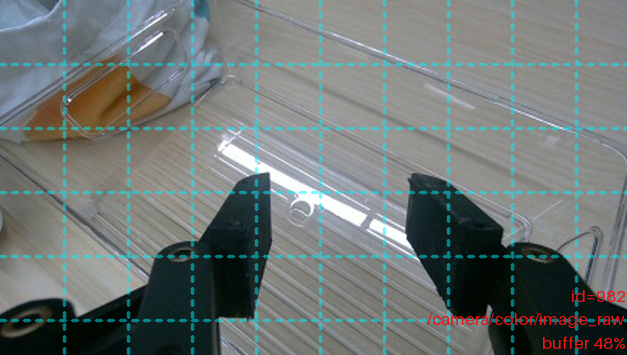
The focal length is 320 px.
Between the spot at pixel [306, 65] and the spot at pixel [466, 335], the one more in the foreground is the spot at pixel [466, 335].
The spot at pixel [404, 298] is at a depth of 0.18 metres.
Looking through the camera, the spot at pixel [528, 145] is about 0.23 metres away.
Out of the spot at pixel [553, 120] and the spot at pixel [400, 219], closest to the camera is the spot at pixel [400, 219].
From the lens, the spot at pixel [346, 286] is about 0.19 metres away.
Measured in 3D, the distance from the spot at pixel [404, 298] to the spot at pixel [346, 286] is 0.03 metres.
